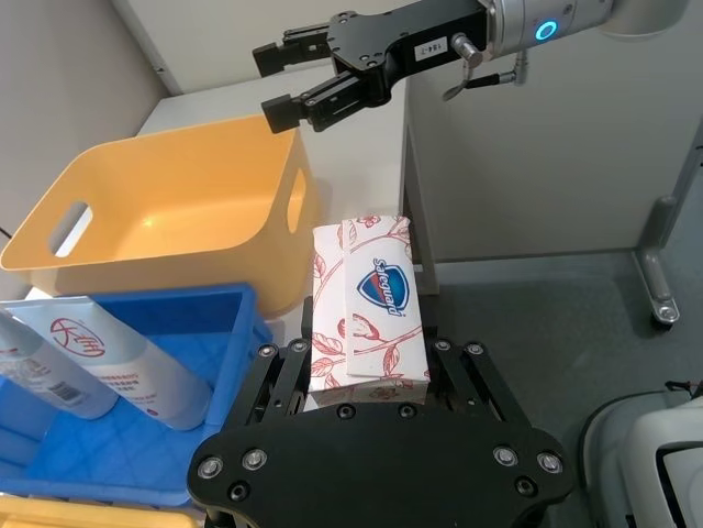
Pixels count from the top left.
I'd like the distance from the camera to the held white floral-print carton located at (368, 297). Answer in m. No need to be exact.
0.15 m.
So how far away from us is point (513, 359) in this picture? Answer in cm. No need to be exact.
113 cm.
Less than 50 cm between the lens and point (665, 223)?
No.
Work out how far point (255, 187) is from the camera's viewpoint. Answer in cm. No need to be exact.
50 cm.
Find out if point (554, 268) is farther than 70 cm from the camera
Yes.
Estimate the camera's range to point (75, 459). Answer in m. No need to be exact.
0.39 m.
